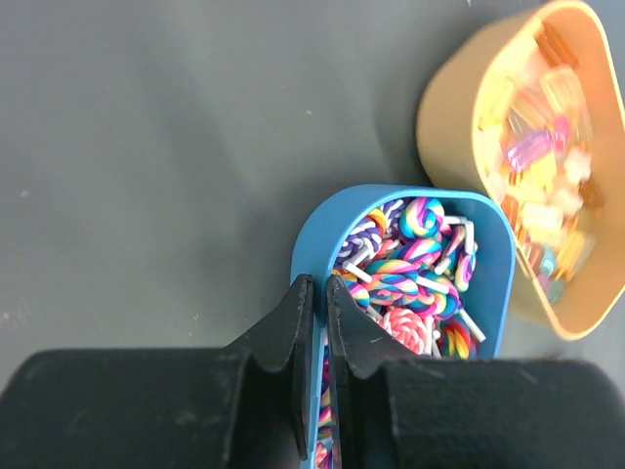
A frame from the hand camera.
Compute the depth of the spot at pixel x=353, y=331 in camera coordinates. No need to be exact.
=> ~9 centimeters
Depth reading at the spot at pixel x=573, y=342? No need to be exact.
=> ~32 centimeters
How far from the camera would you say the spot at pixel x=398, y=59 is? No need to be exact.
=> ~18 centimeters
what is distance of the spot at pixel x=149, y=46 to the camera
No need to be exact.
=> ~13 centimeters
